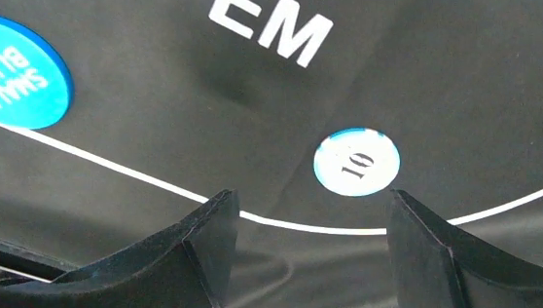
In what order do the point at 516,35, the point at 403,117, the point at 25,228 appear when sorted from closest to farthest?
1. the point at 516,35
2. the point at 403,117
3. the point at 25,228

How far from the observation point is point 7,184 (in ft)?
0.755

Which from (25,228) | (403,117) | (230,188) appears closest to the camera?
(403,117)

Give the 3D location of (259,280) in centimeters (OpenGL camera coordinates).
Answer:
(-0.6, -7.4, -25.4)

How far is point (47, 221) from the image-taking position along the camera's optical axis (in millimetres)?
247

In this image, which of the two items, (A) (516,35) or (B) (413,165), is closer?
(A) (516,35)

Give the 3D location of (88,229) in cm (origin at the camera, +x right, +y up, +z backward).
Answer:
(-10.1, -4.2, -24.8)

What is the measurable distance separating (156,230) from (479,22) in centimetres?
19.4

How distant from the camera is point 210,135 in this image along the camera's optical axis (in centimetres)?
19.7

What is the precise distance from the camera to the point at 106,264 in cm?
9.1

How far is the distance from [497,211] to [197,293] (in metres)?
0.172

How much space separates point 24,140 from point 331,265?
17.1 cm

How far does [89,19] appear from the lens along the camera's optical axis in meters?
0.165

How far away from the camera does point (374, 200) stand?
0.214m

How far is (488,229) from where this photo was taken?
0.721ft

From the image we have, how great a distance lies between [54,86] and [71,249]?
0.118 m

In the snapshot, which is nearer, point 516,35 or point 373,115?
point 516,35

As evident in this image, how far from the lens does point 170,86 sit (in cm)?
18.1

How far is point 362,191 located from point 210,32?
106 mm

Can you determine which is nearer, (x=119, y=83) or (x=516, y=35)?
(x=516, y=35)

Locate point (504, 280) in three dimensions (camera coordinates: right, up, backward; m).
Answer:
(0.037, -0.020, -0.064)

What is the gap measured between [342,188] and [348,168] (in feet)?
0.052

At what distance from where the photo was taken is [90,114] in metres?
0.195
